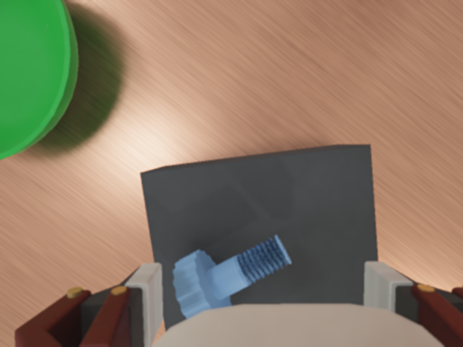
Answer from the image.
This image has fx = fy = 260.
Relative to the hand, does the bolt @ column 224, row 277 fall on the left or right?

left

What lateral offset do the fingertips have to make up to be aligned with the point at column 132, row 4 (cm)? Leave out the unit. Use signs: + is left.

8.5

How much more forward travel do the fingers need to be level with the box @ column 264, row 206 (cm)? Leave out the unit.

3.4

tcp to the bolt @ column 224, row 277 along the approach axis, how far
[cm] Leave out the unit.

0.9

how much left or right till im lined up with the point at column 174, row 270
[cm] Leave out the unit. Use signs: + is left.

4.1

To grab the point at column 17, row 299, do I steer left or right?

left

